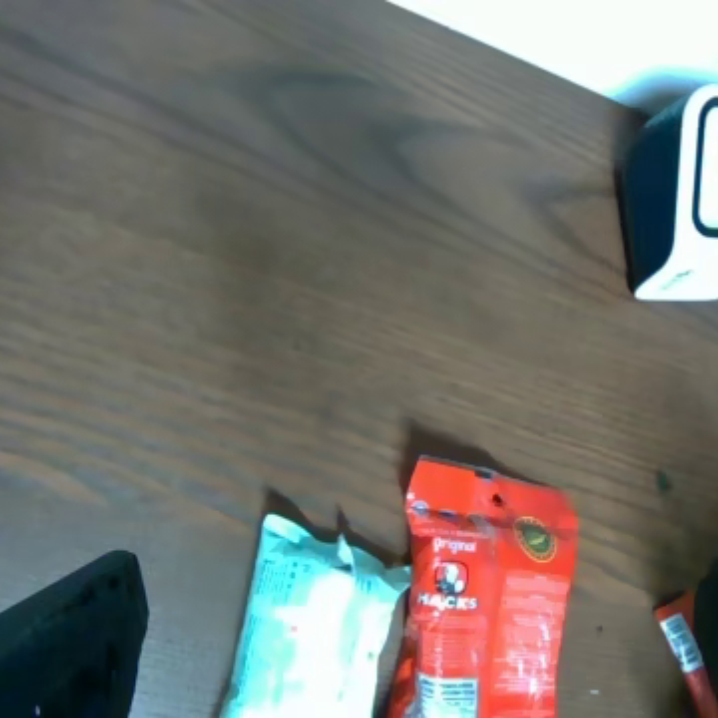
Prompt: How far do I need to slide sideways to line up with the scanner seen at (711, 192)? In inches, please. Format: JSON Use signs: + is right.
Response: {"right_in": 7.2}

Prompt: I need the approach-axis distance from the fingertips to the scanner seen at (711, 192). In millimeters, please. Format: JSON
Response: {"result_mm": 333}

